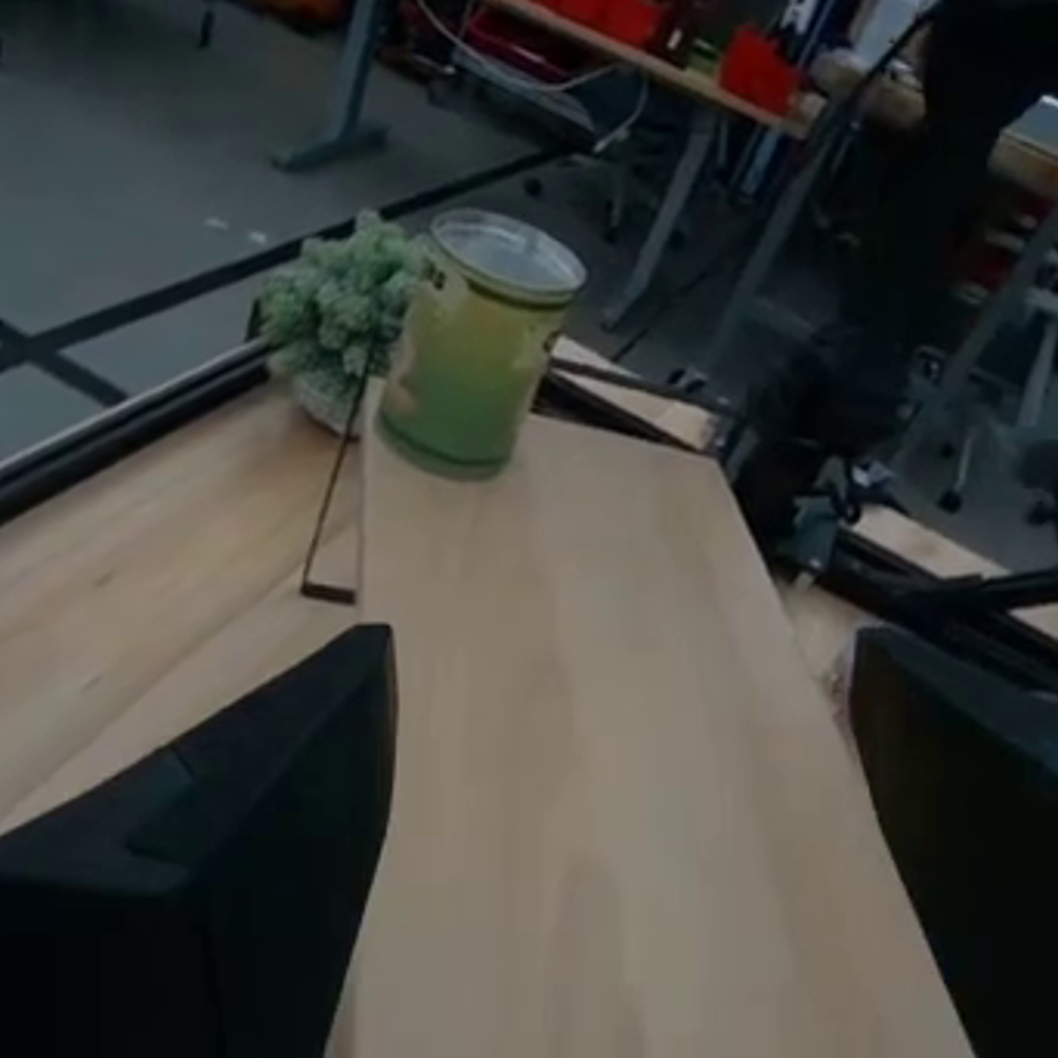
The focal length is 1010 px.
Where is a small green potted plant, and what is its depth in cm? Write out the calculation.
Position in the image: (338, 295)
Edge pixels: (288, 378), (400, 230)
Apparent span = √((400 − 288)² + (378 − 230)²) = 186 px
True span ≈ 12.6 cm
Depth = focal length × true span / apparent span = 1010 × 12.6 / 186 = 68.4 cm
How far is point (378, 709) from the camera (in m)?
0.096
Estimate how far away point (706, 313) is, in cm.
368.2
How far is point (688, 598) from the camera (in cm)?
44.6
